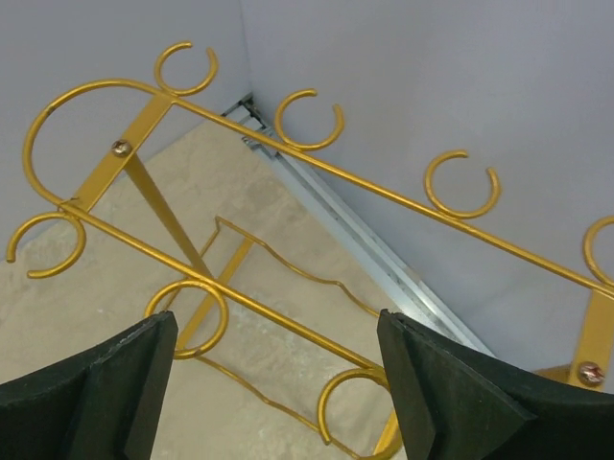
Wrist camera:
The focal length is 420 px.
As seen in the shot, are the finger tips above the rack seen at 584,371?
Yes.
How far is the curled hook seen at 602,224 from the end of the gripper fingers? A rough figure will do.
15 centimetres.
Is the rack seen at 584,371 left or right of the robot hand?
Right.
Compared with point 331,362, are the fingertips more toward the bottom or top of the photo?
Top.
